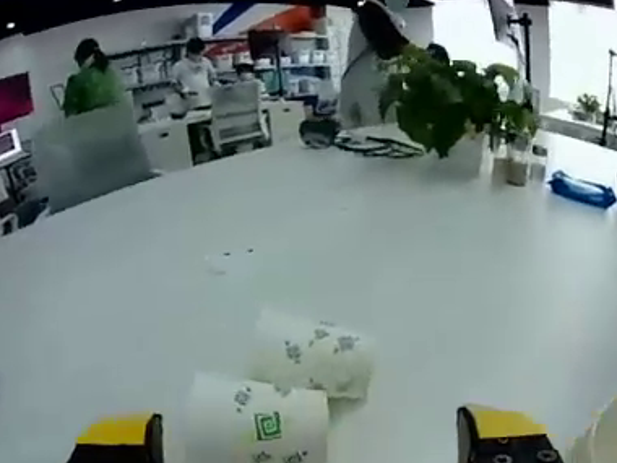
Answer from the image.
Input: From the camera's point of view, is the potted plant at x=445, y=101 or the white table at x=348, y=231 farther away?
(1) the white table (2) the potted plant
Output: 2
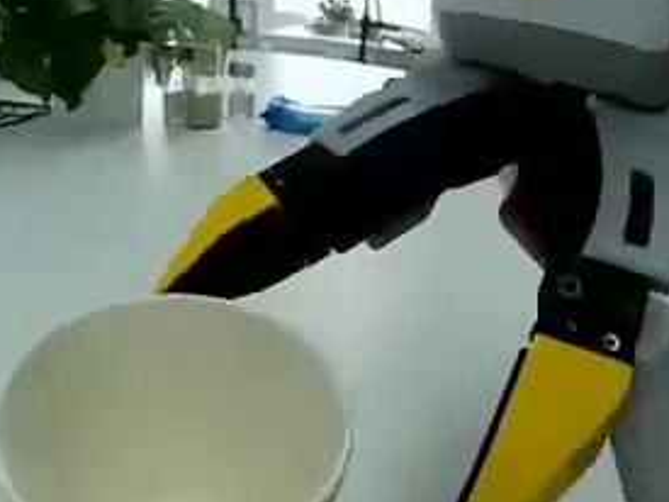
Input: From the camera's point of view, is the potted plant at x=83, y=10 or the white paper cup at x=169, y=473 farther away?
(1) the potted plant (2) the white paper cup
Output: 1
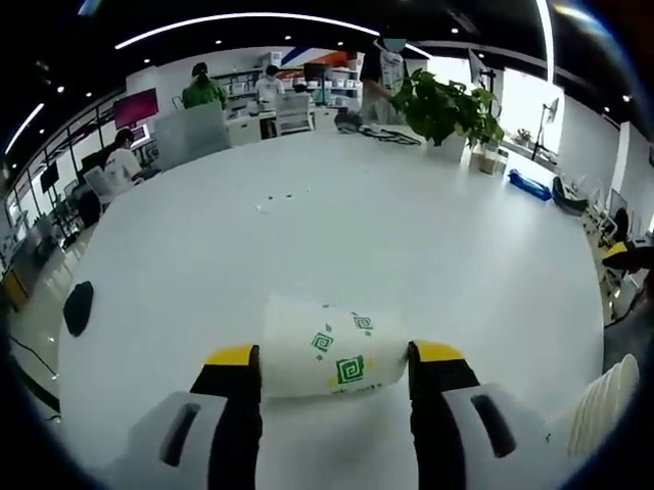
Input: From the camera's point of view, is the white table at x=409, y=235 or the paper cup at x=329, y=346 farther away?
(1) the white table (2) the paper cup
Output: 1
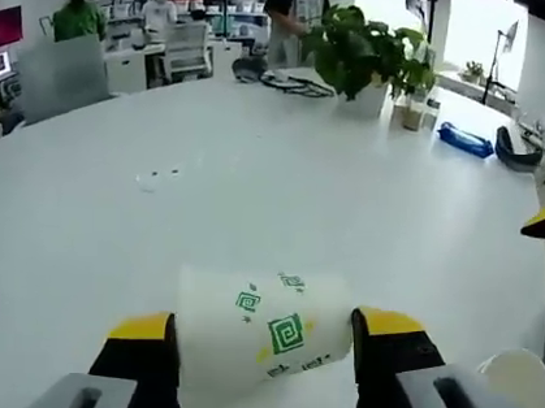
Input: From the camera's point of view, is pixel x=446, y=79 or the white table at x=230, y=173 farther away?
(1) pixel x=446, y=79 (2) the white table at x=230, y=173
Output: 1
